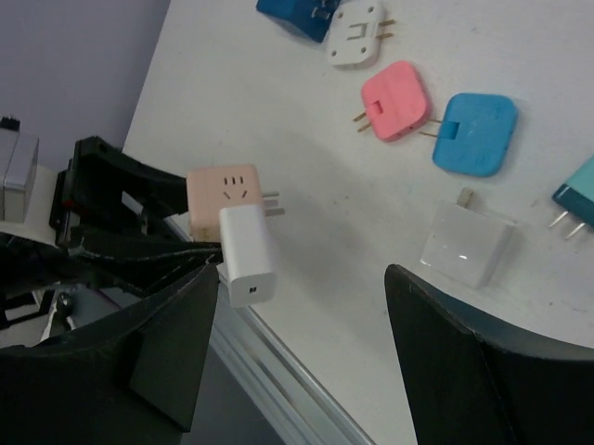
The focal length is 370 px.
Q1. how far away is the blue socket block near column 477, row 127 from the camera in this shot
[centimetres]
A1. 29.3 centimetres

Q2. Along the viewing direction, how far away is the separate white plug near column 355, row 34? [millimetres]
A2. 366 millimetres

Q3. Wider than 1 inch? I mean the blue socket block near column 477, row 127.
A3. yes

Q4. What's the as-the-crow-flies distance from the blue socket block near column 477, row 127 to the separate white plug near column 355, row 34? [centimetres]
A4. 16.2 centimetres

